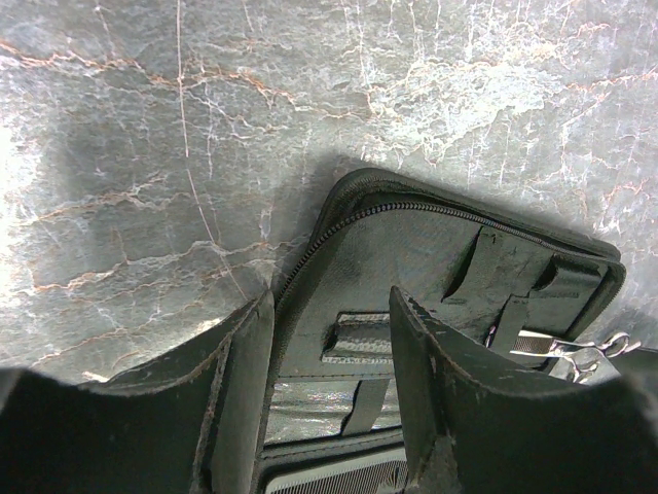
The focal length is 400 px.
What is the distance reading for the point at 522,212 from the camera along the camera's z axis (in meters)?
0.208

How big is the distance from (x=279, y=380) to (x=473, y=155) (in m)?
0.125

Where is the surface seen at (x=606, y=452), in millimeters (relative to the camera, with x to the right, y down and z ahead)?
(24, 18, 35)

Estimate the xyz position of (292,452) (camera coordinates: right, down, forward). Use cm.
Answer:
(-1.9, 9.0, 17.8)

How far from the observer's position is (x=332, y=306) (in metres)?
0.156

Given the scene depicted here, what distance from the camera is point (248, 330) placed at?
0.345 feet

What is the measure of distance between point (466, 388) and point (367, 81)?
0.110 metres

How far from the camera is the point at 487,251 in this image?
18.3 cm

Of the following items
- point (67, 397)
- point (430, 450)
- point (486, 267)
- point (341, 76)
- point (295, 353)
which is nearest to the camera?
point (67, 397)

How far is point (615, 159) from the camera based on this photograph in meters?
0.232

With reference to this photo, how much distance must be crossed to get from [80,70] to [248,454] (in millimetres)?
106

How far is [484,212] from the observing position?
178 mm

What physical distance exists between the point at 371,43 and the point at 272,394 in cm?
13.5

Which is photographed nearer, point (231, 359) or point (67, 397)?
point (67, 397)

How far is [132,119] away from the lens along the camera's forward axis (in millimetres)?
108

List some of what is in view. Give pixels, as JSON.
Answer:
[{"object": "ridged strip", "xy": [329, 482]}]

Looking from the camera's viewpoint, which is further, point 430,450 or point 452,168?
point 452,168

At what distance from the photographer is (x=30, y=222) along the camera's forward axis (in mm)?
106
